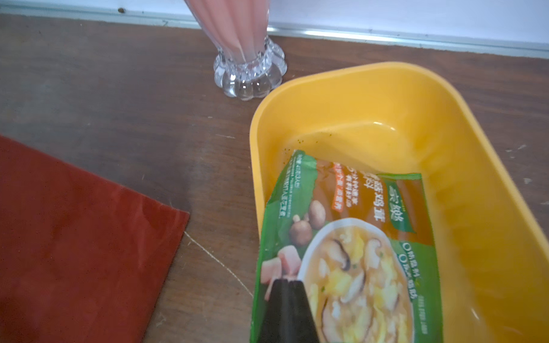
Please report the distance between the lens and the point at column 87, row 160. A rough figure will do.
24 cm
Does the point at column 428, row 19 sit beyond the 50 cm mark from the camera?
no
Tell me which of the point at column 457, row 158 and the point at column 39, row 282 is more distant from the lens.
the point at column 457, row 158
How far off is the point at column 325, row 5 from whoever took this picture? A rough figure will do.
28 cm
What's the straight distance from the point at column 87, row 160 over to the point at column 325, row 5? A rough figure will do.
35 cm
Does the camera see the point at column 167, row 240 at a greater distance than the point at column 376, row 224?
yes
